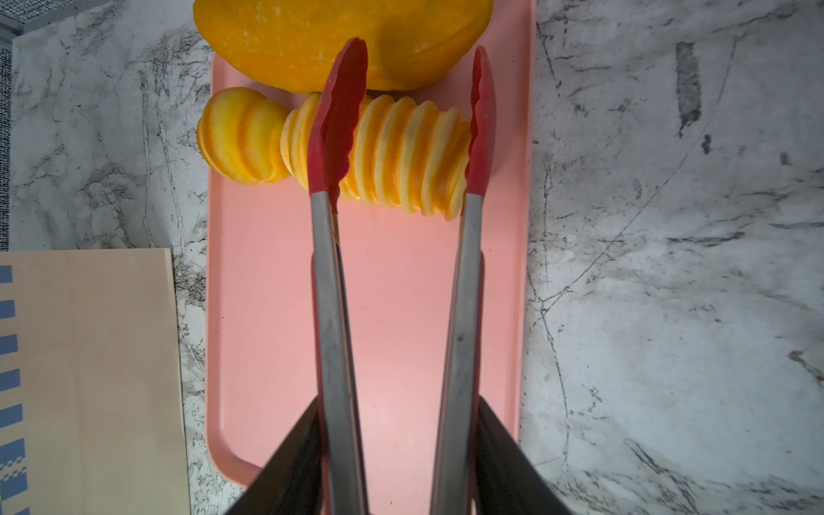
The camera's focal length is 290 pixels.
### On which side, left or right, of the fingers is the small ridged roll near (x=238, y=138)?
Left

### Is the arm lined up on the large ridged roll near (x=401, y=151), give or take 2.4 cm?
No

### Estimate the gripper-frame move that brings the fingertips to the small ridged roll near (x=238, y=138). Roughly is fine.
Left: 11 cm, up: 6 cm, forward: 16 cm

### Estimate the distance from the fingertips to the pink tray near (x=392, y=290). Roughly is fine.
12 cm

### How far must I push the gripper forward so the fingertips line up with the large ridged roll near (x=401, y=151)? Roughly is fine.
11 cm

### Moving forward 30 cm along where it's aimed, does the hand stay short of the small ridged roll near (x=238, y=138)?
No

